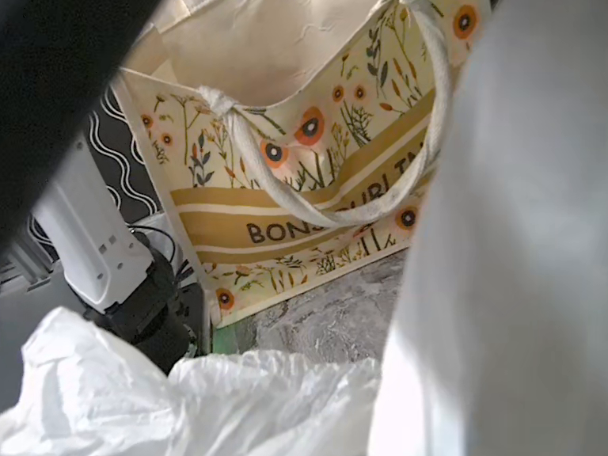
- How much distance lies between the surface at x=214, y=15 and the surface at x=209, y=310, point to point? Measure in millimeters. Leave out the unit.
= 296
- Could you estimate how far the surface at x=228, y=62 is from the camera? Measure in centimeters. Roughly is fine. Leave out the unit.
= 54
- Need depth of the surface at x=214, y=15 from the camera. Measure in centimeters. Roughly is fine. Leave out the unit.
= 52
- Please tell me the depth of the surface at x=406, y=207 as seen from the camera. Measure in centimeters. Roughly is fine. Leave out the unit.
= 58
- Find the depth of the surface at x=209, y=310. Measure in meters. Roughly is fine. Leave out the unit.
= 0.60
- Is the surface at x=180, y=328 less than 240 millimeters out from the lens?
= no
